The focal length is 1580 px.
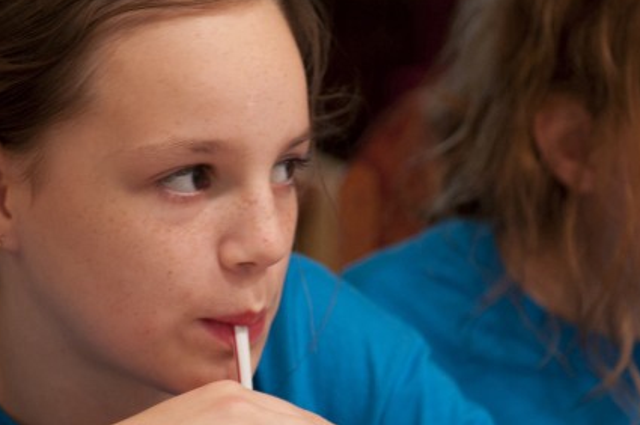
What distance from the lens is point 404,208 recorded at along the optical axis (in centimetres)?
184

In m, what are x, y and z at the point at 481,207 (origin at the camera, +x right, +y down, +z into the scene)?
(0.15, 0.00, 1.45)

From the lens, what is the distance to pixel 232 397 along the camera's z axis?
0.88 meters

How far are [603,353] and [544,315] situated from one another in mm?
60

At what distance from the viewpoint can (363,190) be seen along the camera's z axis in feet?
5.36

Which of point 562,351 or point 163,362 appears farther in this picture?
point 562,351

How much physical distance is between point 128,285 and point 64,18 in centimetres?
17

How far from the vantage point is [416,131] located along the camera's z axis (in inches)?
70.6

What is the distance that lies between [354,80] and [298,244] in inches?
7.1

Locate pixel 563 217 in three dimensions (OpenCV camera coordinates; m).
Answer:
(0.21, 0.00, 1.38)

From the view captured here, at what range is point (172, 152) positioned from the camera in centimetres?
92

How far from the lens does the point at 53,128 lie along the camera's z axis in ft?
3.18

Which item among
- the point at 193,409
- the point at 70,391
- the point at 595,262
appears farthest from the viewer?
the point at 595,262

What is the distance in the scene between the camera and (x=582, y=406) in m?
1.37

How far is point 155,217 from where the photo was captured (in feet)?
3.05

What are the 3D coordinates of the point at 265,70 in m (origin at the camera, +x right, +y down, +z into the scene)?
(-0.03, -0.08, 0.95)

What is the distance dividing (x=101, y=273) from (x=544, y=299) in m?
0.55

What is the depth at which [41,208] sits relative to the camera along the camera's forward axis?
98cm

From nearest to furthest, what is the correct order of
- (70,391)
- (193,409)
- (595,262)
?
(193,409)
(70,391)
(595,262)

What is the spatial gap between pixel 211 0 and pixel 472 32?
1.83 feet

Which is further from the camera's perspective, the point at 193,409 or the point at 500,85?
the point at 500,85

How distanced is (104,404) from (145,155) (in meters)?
0.21

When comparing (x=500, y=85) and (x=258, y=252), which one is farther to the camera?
(x=500, y=85)
